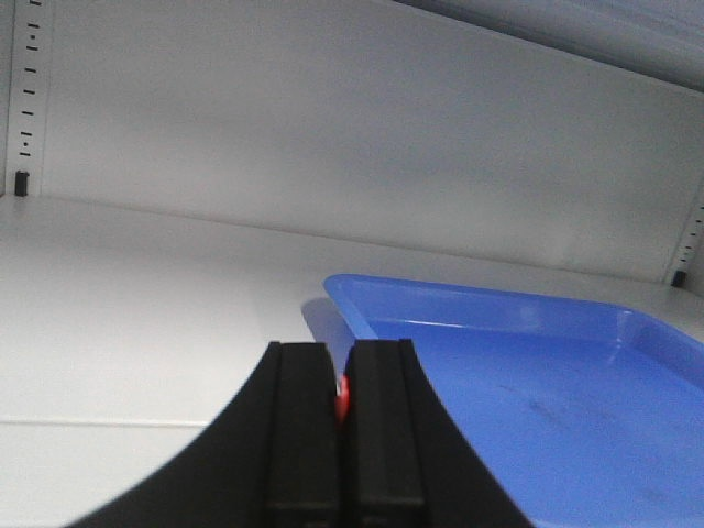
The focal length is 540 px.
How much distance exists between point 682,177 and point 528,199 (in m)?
0.240

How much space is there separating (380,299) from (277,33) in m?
0.303

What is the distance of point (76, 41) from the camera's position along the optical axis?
505 millimetres

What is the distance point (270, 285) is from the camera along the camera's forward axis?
1.490 feet

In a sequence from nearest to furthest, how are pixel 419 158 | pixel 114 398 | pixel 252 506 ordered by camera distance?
pixel 252 506 < pixel 114 398 < pixel 419 158

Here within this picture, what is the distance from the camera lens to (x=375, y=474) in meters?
0.076

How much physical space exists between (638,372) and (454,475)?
1.442 feet

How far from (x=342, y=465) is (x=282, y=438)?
10 millimetres

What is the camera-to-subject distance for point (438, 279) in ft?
1.874

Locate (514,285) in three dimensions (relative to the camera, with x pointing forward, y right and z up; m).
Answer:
(0.619, 0.198, -0.051)

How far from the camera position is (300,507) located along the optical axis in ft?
0.234

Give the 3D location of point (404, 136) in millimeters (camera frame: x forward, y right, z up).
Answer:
(625, 73, 119)

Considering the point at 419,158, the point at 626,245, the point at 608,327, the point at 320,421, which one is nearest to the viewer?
the point at 320,421

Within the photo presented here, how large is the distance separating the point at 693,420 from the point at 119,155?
53.9cm

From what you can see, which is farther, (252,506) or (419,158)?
(419,158)

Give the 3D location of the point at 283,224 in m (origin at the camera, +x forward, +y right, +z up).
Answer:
(0.617, -0.065, 0.018)

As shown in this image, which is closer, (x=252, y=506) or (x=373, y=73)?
(x=252, y=506)

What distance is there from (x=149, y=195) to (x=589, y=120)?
534mm

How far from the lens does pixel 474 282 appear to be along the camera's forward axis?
592mm

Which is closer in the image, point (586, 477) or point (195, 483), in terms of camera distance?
point (195, 483)

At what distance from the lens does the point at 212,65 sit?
54.5 cm

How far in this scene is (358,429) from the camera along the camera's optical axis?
0.085m

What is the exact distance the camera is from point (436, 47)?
0.600 metres
